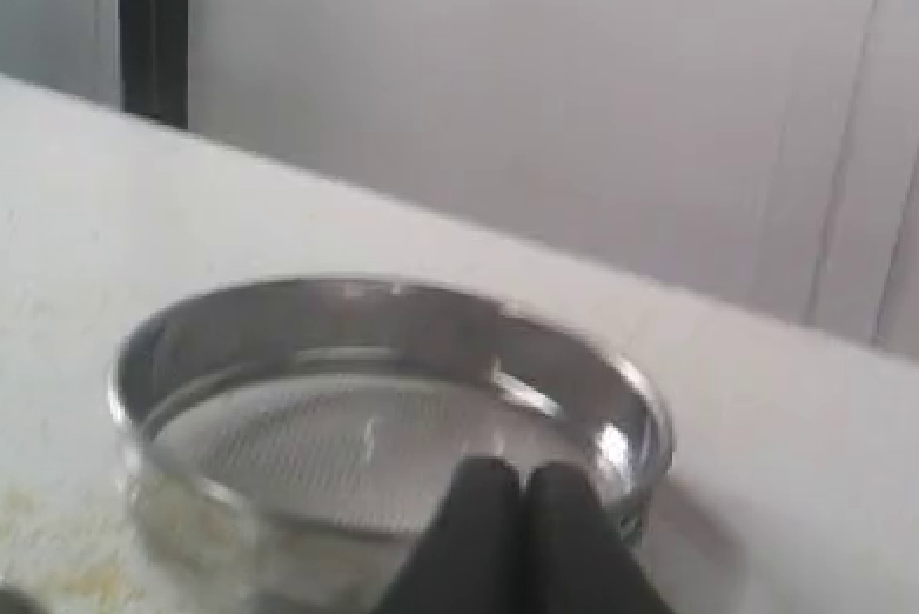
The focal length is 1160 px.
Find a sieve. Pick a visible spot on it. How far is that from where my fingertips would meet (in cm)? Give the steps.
Where the fingertips would meet: at (518, 540), depth: about 12.0 cm
Sieve: at (299, 417), depth: about 50.4 cm
Forward = object depth - fingertip depth = 50.4 - 12.0 = 38.4 cm
Right of the fingertips: about -9.7 cm
Down from the fingertips: about 4.8 cm
Total distance = sqrt(forward^2 + right^2 + down^2) = sqrt(38.4^2 + (-9.7)^2 + 4.8^2) = 39.9 cm
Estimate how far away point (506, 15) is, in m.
1.208
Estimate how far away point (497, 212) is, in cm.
127.8
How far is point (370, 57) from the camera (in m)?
1.312
